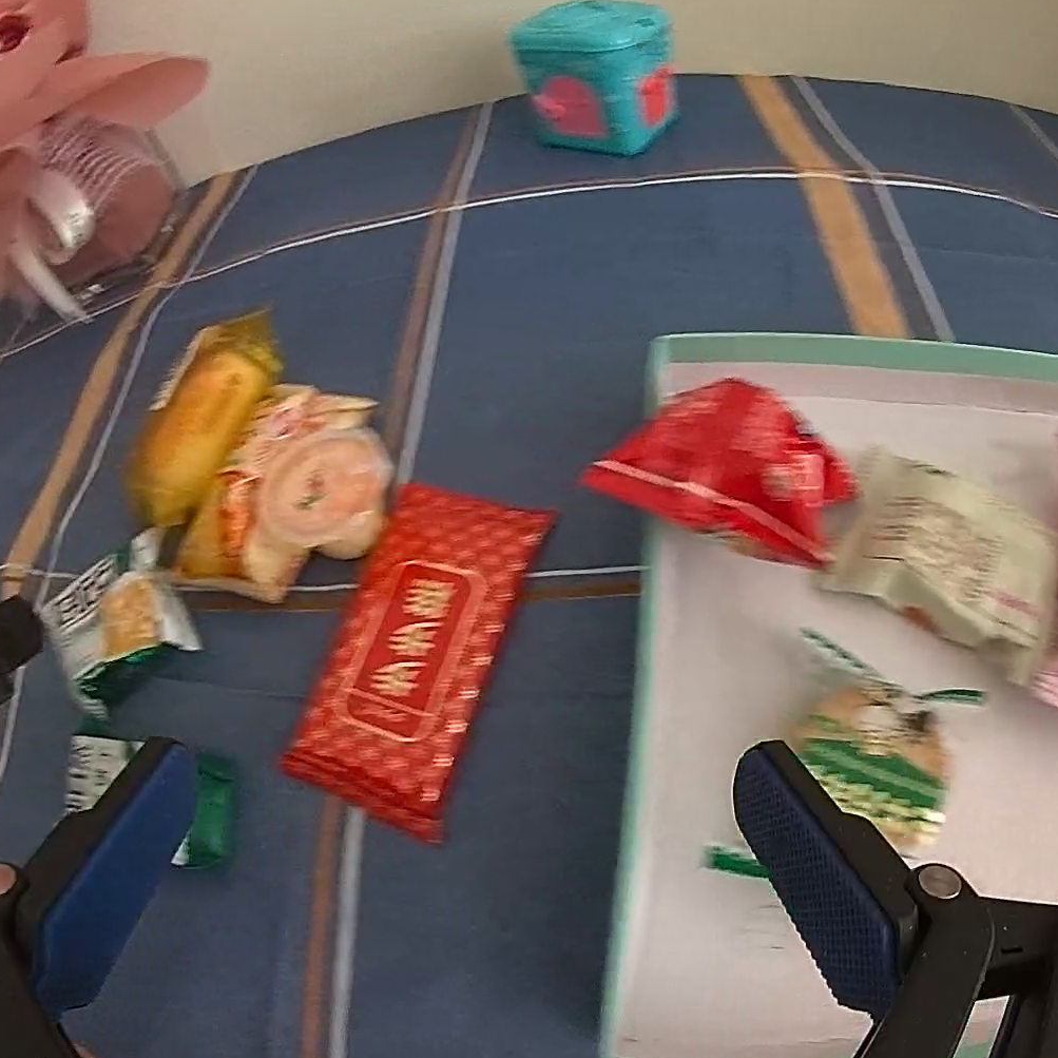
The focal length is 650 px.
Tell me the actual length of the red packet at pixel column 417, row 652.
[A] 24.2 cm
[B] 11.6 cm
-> B
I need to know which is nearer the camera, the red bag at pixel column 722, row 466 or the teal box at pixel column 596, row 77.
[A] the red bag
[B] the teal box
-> A
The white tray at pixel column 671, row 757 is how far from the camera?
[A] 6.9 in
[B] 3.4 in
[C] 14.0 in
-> A
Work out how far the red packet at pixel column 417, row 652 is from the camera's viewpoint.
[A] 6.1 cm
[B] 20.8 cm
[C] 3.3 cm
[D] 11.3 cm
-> B
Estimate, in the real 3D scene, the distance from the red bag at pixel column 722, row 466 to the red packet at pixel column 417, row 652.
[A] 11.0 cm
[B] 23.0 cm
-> A
